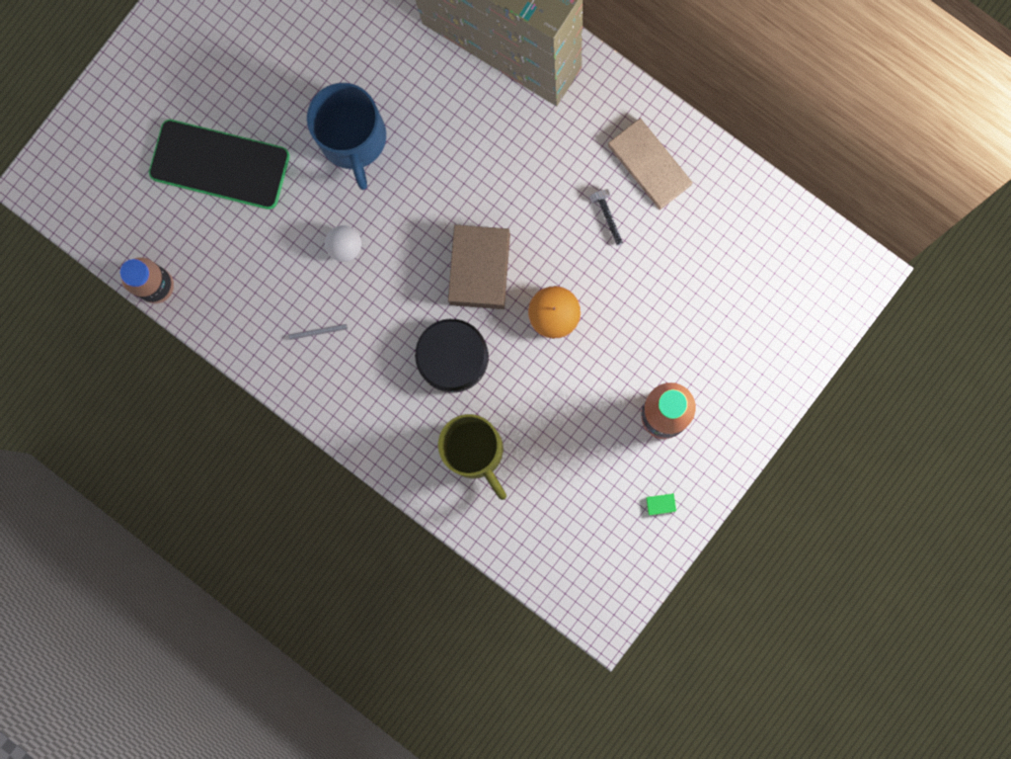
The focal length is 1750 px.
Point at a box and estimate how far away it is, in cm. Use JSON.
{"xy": [650, 164], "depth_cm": 205.5}
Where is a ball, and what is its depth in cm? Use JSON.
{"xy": [343, 243], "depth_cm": 203.9}
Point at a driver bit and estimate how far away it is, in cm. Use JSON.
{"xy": [318, 331], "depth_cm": 206.8}
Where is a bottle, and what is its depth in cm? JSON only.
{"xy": [146, 280], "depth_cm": 199.1}
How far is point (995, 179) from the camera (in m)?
1.852
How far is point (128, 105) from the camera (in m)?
2.108
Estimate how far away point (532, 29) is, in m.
1.813
